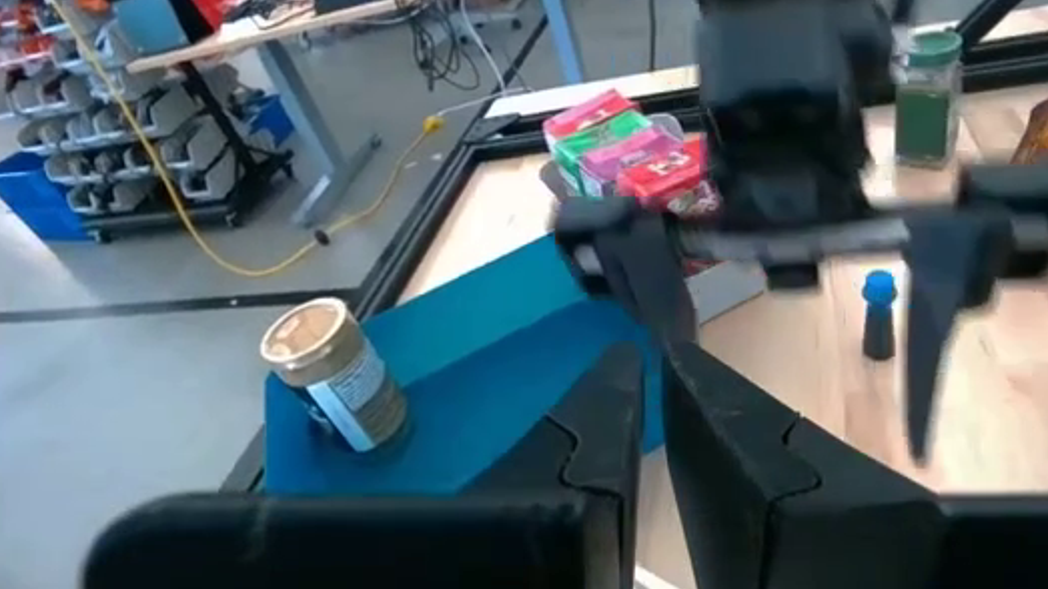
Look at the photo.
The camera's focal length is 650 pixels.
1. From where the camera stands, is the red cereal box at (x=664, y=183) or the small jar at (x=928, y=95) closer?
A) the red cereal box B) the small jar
A) the red cereal box
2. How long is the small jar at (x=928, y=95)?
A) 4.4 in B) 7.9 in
A) 4.4 in
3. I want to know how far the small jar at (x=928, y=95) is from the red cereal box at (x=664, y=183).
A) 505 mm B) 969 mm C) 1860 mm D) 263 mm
D) 263 mm
